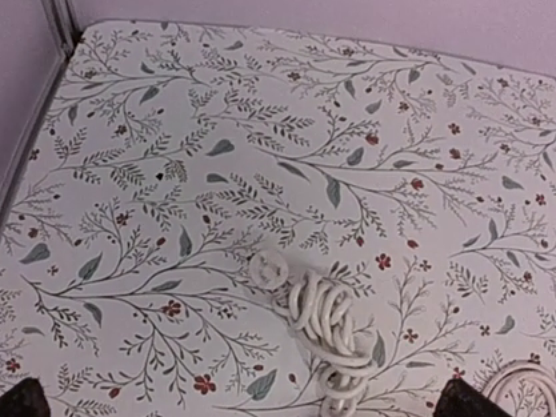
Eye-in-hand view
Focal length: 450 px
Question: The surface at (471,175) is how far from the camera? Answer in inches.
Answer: 20.0 inches

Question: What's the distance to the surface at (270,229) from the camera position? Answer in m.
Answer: 0.450 meters

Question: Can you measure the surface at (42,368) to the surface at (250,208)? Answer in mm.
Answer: 257 millimeters

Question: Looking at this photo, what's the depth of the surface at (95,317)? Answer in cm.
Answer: 38.9 centimeters

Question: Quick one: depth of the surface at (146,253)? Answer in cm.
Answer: 42.4 centimeters

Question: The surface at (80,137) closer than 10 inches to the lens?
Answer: nope

